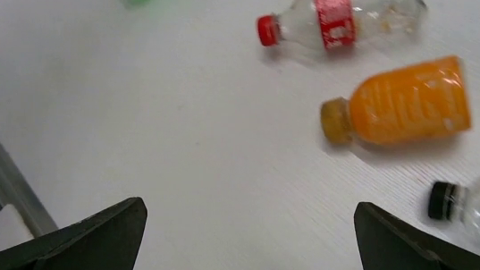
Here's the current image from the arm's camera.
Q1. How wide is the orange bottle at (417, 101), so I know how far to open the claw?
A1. 5.8 cm

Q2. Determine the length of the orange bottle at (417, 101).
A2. 11.5 cm

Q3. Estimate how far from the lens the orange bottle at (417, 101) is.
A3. 26.5 cm

